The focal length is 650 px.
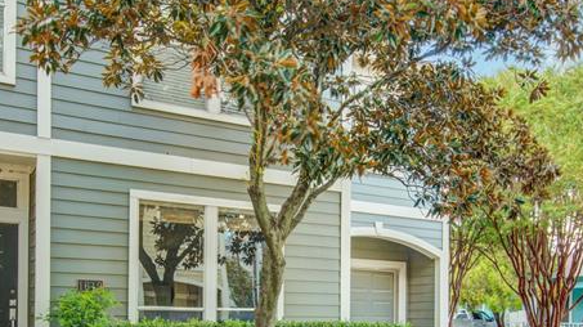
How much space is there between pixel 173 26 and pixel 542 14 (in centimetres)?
315

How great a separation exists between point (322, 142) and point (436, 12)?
1.20m

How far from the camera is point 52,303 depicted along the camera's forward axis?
666 centimetres

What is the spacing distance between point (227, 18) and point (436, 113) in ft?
7.72

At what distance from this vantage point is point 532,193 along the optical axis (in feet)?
21.2

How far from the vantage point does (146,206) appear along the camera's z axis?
295 inches

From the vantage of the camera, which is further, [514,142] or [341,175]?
[514,142]

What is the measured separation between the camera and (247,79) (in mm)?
4251

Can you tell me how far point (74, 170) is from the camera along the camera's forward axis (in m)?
7.07

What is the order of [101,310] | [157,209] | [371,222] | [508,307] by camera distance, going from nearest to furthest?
[101,310] < [157,209] < [371,222] < [508,307]

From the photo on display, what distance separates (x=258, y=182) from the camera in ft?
18.3

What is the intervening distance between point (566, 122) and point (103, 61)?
920cm

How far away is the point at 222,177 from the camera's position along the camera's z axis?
7912mm

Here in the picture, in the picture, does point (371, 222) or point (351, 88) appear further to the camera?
point (371, 222)

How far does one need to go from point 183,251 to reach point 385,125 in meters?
3.33

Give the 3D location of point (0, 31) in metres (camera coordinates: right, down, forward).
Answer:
(-3.05, -1.35, 7.00)

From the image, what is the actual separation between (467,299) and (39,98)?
68.8 feet

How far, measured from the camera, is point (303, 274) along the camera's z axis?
827cm

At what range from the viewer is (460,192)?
5.67 meters

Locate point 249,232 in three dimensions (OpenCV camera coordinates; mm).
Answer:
(-529, 871, 8014)

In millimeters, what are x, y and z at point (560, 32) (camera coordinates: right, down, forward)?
(2469, -1173, 6163)

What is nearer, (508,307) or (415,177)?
(415,177)

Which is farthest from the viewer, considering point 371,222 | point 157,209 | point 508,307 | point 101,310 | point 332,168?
point 508,307
